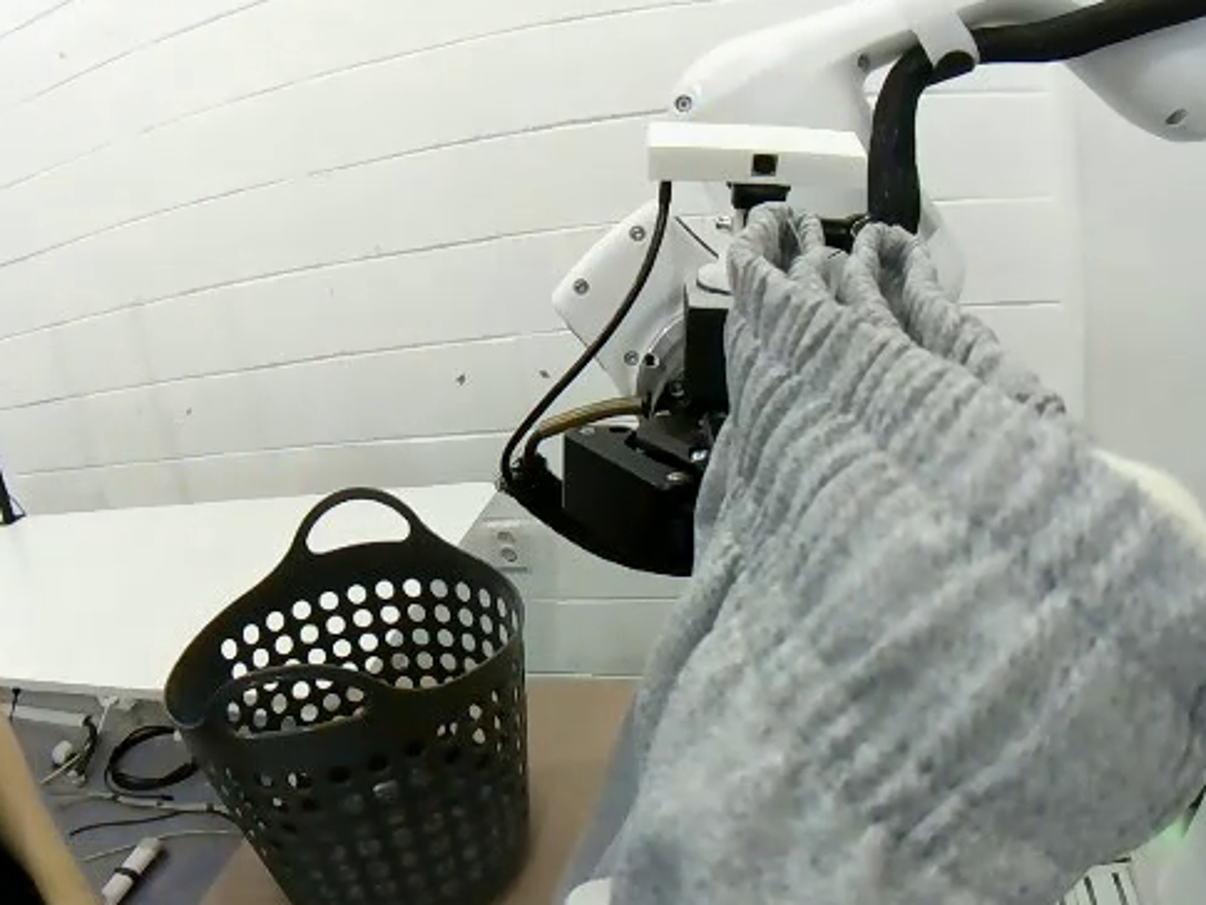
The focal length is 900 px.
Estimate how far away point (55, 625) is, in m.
1.14
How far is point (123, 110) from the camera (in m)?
1.71
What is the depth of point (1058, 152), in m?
1.38
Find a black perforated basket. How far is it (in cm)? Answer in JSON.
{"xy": [384, 781], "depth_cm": 48.9}
